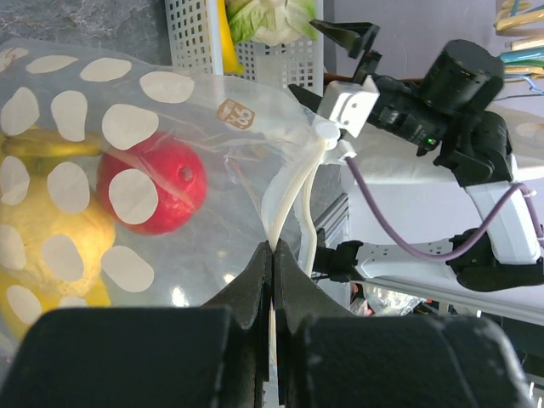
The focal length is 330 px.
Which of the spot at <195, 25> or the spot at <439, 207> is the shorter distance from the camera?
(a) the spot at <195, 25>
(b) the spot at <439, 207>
(a)
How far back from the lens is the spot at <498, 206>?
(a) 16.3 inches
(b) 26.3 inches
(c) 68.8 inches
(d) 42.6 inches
(a)
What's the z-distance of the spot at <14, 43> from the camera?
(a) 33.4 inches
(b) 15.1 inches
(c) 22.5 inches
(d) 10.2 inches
(d)
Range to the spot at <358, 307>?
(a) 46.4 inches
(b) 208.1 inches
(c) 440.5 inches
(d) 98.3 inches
(a)
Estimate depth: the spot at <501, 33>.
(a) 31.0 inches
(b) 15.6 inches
(b)
